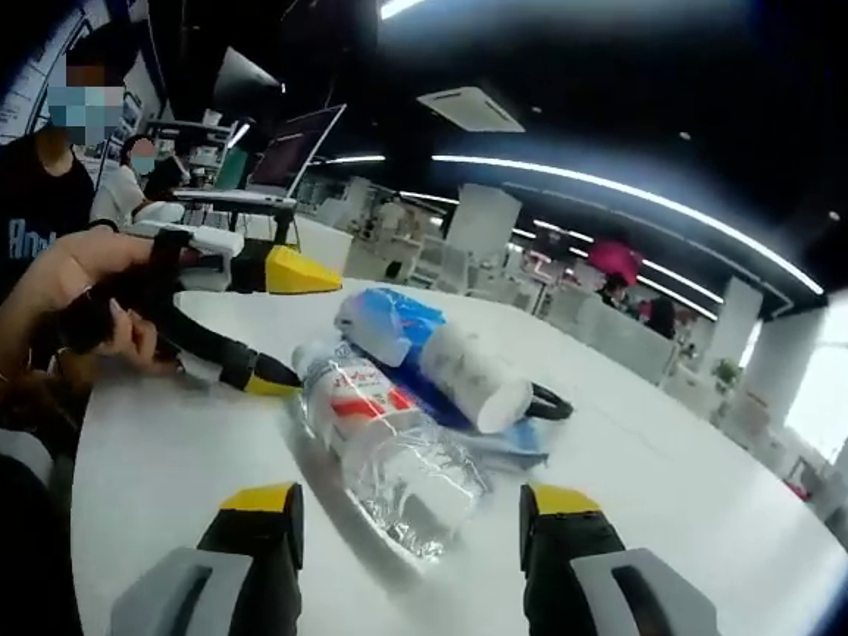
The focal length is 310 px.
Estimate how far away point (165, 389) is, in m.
0.184
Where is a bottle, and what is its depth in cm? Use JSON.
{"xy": [415, 482], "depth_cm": 13.0}
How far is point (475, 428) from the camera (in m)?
0.239
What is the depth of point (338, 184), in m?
4.584
